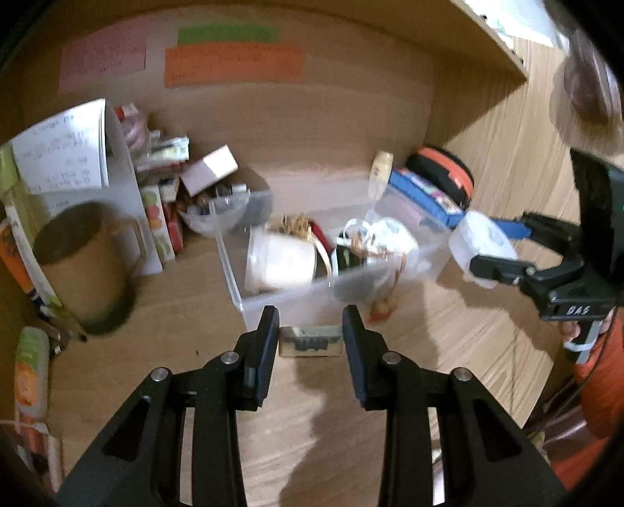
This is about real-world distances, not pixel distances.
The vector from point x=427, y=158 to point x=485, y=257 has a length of 34.8 centimeters.
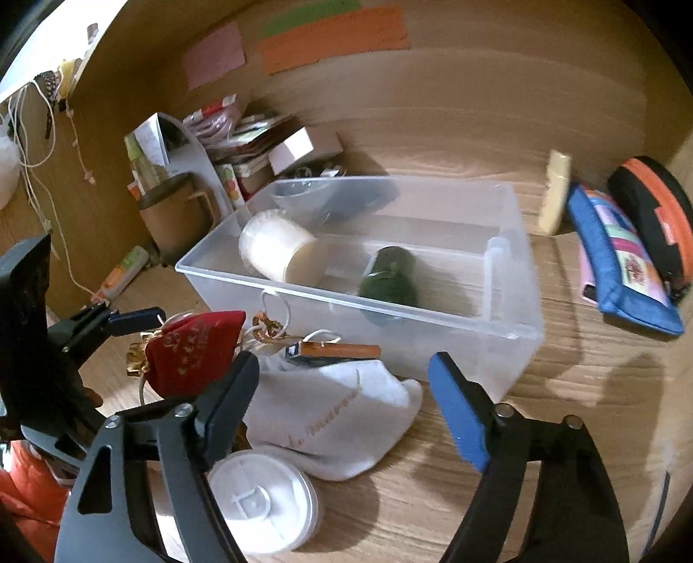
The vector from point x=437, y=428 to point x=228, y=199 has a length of 34.7 centimeters.
